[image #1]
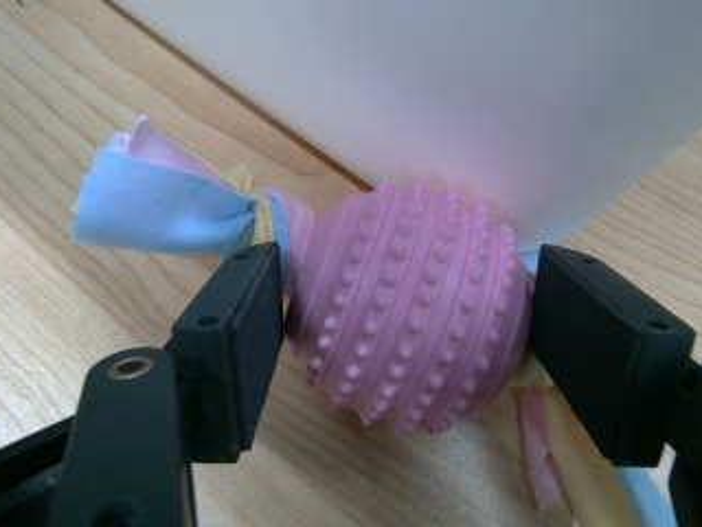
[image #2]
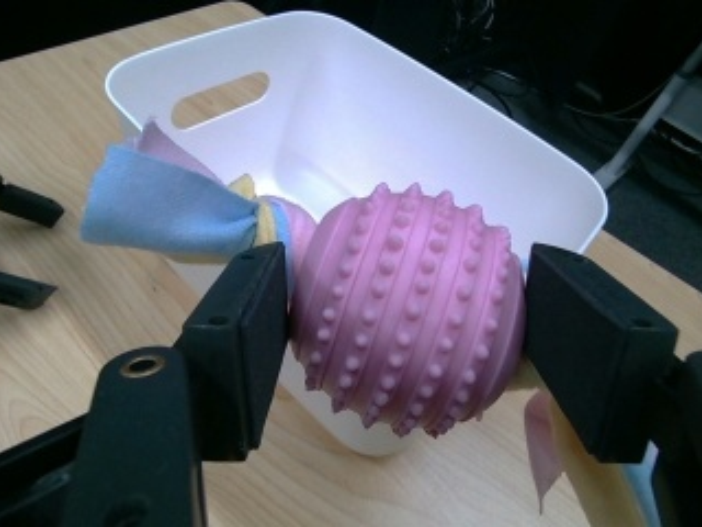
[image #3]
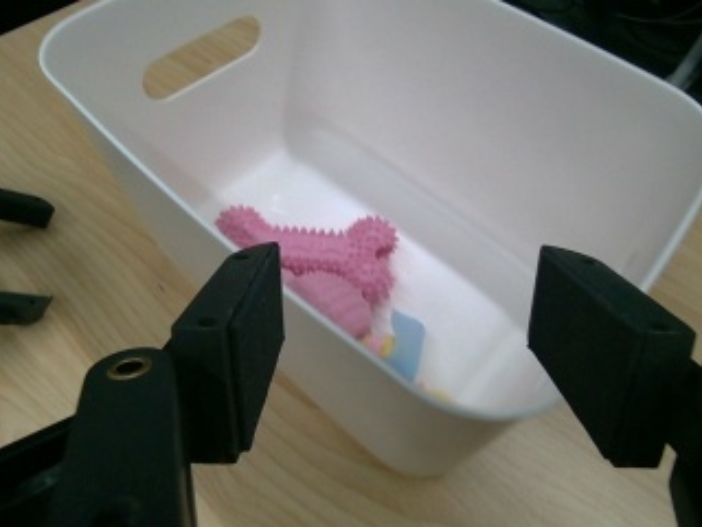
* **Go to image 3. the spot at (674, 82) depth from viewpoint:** 137 centimetres
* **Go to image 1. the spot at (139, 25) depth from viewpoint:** 18 centimetres
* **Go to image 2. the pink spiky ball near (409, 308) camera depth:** 9 centimetres
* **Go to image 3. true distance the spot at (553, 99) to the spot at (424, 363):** 16 centimetres
